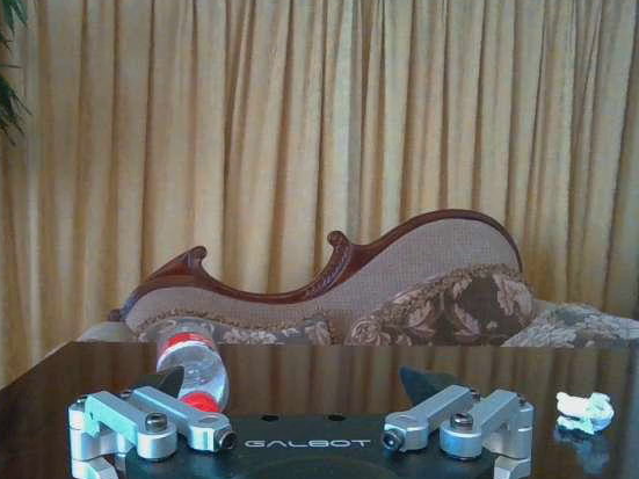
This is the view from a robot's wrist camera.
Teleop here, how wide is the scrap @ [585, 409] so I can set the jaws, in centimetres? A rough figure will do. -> Around 3 centimetres.
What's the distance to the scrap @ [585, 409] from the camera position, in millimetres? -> Around 402 millimetres.
